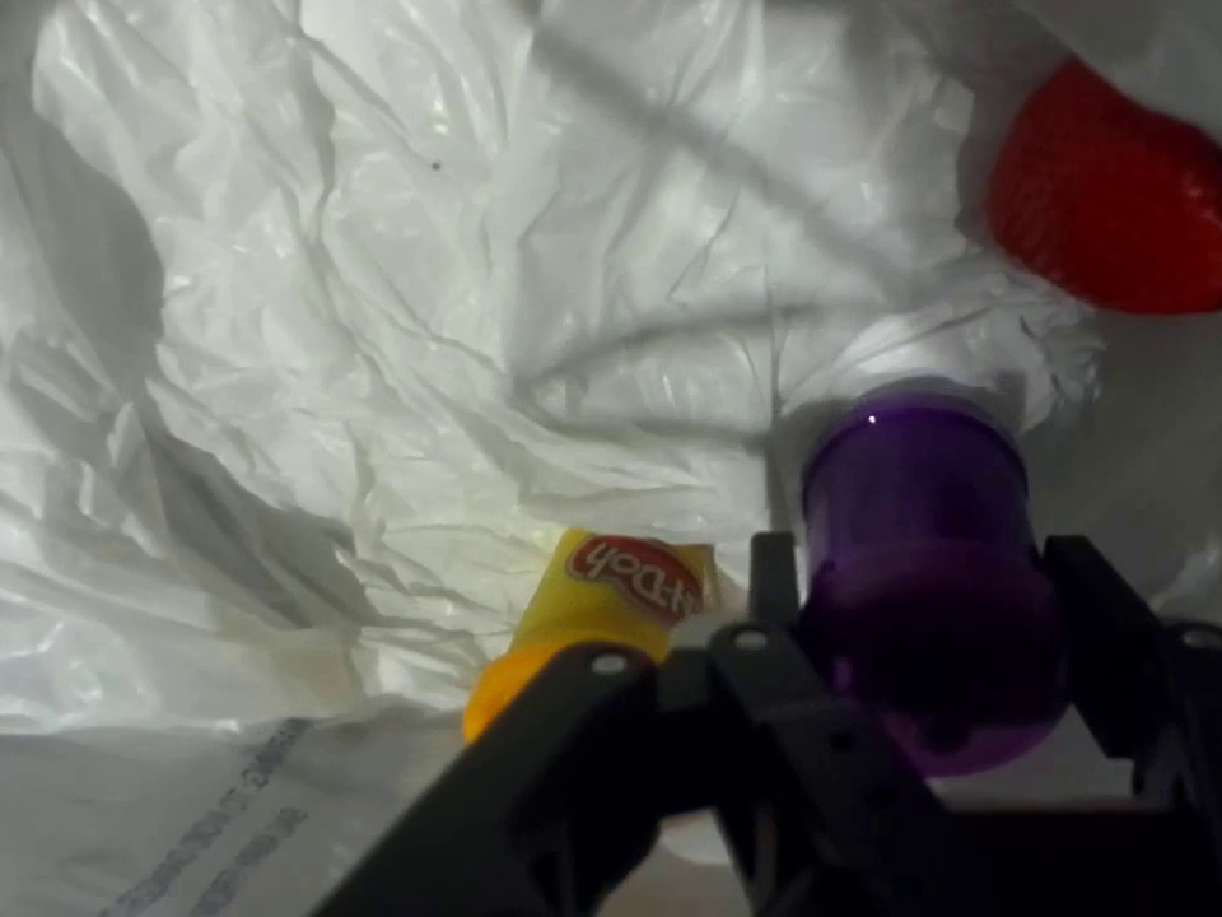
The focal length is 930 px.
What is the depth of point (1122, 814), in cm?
9.5
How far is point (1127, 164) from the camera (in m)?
0.131
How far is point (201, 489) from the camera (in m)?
0.227
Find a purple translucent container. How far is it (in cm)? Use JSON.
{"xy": [932, 613], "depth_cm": 14.3}
